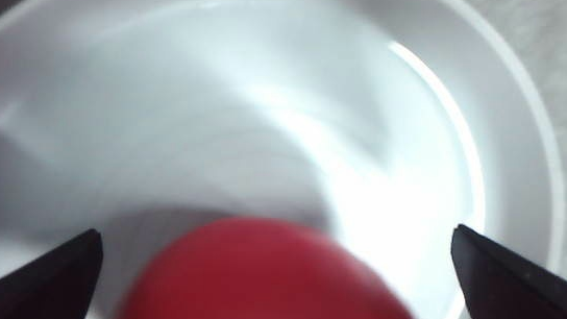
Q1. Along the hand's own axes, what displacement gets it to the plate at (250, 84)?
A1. Left: 0.9 cm, up: 3.7 cm, forward: 1.9 cm.

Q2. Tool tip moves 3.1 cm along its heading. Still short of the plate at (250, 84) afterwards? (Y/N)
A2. N.

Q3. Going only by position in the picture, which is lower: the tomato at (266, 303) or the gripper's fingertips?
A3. The tomato at (266, 303).

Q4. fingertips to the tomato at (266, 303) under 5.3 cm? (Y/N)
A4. Y.

